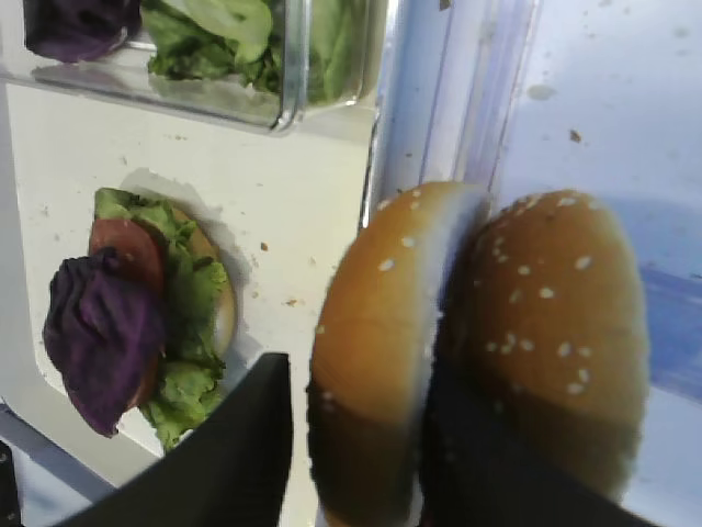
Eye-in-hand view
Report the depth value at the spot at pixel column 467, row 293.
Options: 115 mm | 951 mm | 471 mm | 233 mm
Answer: 115 mm
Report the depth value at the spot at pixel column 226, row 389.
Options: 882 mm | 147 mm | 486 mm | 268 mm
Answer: 268 mm
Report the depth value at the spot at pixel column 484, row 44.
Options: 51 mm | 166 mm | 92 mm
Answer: 166 mm
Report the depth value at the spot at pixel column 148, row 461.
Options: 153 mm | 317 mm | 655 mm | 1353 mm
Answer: 317 mm
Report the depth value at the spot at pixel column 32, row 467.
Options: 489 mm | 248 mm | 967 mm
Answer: 489 mm
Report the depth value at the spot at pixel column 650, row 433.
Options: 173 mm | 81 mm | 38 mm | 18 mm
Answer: 173 mm
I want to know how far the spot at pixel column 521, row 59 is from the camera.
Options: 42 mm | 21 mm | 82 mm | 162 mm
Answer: 162 mm
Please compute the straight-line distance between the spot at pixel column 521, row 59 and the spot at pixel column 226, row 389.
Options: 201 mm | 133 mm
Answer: 201 mm
